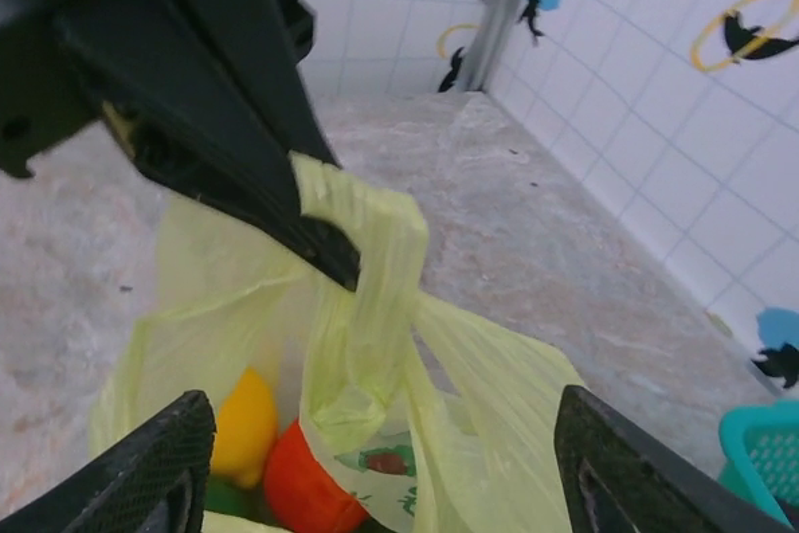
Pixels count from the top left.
Question: Compute the x-y correction (gripper frame, no approach) needed to point the gripper at the yellow fruit.
Answer: 80 mm to the left; 175 mm down

Question: In the gripper's own frame, what is the left/right and up/down move toward the teal basket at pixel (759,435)?
Answer: 244 mm to the right; 196 mm down

Question: Along the gripper's axis, how far is the bag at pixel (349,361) ahead of the jaws?
Answer: 38 mm

Question: Relative to the gripper, how far over to the left or right is the bag?
Answer: 9 mm to the left

Question: Quick one: depth of the teal basket?
Answer: 335 mm

Question: How far should I advance the hand so its fingertips are level with the yellow fruit?
Answer: 151 mm

